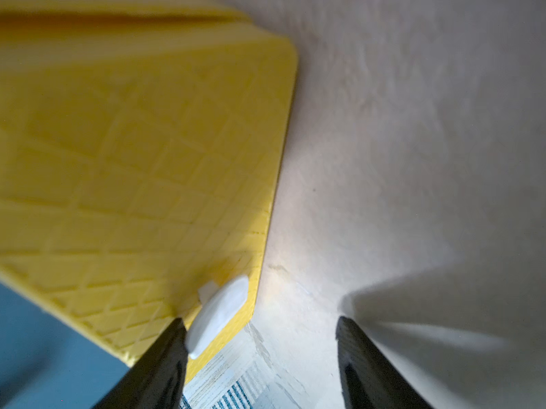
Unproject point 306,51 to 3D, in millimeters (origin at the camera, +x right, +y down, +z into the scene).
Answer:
(9, -37, 60)

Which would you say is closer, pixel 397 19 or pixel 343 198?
pixel 397 19

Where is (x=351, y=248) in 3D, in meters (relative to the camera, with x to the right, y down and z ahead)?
(0.026, 0.014, 0.079)

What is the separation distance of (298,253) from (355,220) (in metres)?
0.038

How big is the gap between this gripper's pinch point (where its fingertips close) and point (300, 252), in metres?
0.034

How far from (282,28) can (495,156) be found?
56 millimetres

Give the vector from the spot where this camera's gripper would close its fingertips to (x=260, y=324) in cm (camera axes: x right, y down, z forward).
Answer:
(-0.8, 4.5, 10.0)

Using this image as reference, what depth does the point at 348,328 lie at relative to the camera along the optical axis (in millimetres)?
91

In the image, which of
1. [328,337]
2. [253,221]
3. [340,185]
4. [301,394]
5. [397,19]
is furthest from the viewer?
[301,394]

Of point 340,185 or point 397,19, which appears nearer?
point 397,19

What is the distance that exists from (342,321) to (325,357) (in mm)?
50

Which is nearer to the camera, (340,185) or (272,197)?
(340,185)

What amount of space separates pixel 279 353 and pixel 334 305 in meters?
0.116

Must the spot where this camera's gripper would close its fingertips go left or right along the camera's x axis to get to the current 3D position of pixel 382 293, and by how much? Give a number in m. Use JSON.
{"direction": "right", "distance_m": 0.039}

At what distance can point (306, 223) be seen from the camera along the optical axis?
0.091m

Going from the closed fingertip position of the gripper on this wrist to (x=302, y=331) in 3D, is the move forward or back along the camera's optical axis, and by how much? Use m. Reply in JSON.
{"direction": "forward", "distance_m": 0.042}

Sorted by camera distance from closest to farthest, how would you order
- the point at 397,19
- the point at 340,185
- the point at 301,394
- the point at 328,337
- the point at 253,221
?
the point at 397,19 < the point at 340,185 < the point at 253,221 < the point at 328,337 < the point at 301,394

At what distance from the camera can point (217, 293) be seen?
0.295 ft

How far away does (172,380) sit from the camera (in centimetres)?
8.0

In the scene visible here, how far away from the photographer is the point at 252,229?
9.6cm

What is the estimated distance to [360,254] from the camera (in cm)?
7.8

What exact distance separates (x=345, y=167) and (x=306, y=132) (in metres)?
0.016

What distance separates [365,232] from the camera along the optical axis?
7.2cm

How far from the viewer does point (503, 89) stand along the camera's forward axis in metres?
0.039

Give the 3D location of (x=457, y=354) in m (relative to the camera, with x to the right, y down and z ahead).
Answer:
(0.052, 0.039, 0.067)

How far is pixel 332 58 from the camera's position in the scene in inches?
2.23
